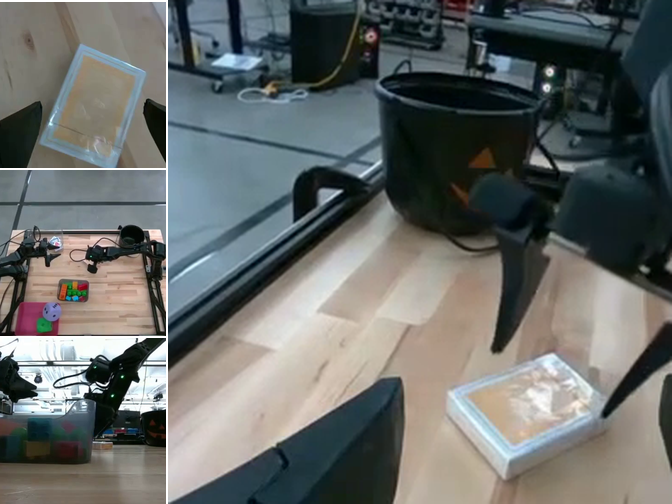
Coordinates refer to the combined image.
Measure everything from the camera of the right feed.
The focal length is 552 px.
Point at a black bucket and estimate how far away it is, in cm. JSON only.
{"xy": [447, 144], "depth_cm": 51.0}
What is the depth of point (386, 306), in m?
0.46
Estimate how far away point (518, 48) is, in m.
1.12
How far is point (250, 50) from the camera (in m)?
4.00
